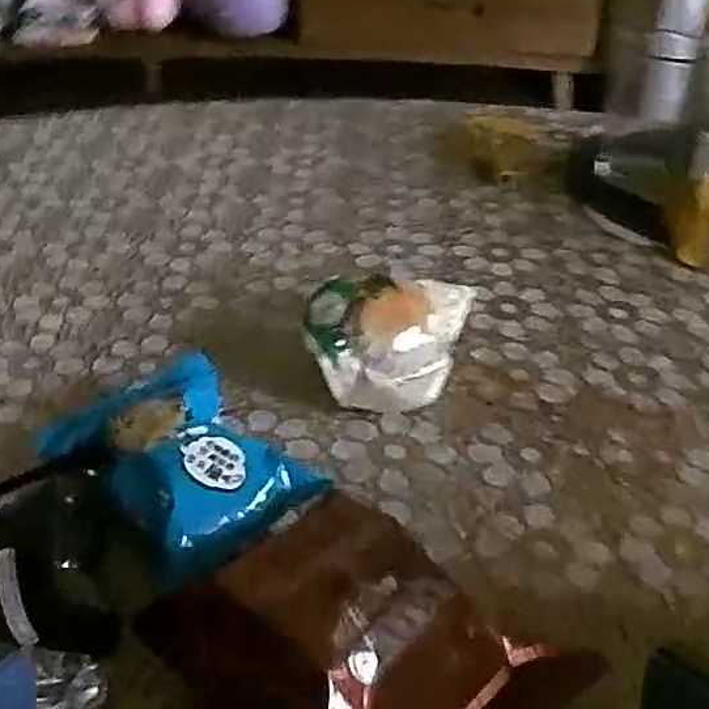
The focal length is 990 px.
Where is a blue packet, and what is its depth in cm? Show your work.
Pixel: (194, 382)
Endpoints: (48, 424), (218, 382)
Apparent size = √((218 − 48)² + (424 − 382)²) = 175 px
Physical size ≈ 6.1 cm
Depth = focal length × physical size / apparent size = 990 × 6.1 / 175 = 34.5 cm
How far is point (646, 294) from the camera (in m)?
0.423
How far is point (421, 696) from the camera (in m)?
0.230
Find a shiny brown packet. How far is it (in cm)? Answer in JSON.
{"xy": [332, 648], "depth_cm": 23.3}
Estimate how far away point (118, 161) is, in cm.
52.4
